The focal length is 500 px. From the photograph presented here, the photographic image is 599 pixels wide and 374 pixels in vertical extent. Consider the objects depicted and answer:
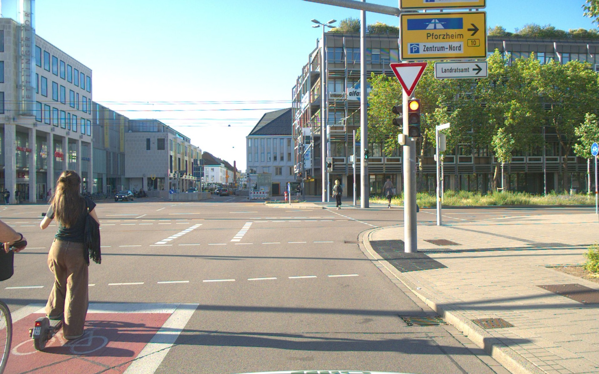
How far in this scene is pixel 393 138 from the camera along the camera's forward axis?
66401mm

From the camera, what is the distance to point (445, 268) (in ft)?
29.0

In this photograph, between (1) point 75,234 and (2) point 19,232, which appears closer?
(2) point 19,232

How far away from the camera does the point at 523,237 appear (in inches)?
535

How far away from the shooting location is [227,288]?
7432 mm

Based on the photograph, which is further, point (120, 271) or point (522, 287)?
point (120, 271)

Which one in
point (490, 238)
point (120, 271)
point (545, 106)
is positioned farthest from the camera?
point (545, 106)

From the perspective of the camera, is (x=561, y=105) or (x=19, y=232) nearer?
(x=19, y=232)

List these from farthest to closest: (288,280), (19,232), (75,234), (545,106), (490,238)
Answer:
(545,106) > (490,238) > (288,280) > (75,234) > (19,232)

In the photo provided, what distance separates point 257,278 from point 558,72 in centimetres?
6223

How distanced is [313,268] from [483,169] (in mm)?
65001

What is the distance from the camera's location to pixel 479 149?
235ft

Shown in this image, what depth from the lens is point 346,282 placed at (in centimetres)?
792

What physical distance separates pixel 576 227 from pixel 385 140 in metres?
51.1

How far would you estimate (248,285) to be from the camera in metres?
7.65

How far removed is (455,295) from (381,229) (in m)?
10.1

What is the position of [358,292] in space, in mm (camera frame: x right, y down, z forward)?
(771, 1476, 7204)

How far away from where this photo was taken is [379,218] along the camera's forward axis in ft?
72.2

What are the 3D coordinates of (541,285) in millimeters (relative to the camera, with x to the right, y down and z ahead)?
(3397, 1388, 7225)

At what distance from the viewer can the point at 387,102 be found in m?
58.0

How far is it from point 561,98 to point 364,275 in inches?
2465

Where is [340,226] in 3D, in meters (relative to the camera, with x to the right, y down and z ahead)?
(1.34, 1.47, 18.52)

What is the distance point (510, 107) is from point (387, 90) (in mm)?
13447
